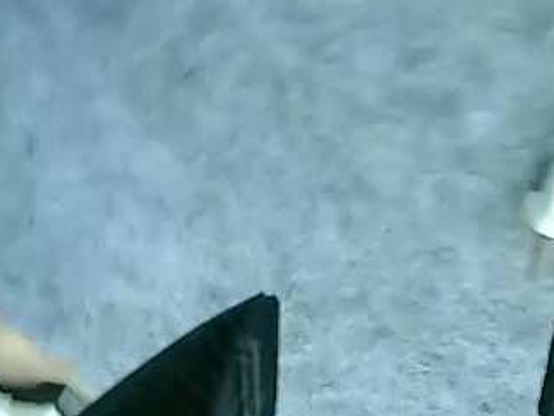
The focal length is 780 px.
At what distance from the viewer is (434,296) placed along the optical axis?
196 millimetres

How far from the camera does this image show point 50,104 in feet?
0.622

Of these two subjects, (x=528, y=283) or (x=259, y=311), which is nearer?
(x=259, y=311)

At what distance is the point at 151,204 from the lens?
0.200 metres

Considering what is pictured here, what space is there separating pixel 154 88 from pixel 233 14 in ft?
0.090

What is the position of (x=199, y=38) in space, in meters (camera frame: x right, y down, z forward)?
(-0.017, -0.037, 0.172)

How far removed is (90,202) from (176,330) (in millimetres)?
45

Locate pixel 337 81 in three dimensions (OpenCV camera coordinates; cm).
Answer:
(1.3, -2.8, 17.0)

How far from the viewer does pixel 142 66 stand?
0.179 m

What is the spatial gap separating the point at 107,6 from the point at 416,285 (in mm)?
99

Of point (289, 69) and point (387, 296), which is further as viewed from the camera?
point (387, 296)

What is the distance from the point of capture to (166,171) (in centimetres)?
19.3

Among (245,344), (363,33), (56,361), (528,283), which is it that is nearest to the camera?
(245,344)

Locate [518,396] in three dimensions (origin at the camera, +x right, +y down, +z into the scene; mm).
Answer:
(65, 51, 208)

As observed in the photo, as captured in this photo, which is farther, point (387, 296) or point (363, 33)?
point (387, 296)

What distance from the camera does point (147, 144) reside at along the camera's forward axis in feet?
0.624

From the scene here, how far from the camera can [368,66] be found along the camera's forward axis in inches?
6.54

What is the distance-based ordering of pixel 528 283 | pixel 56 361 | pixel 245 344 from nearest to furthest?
pixel 245 344 → pixel 528 283 → pixel 56 361

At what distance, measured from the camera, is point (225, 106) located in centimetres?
18.0

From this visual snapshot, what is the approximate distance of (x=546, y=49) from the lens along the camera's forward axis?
15.5cm

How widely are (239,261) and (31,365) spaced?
0.080m

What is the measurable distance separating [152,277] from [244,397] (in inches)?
3.98

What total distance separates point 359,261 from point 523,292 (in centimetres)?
4.1
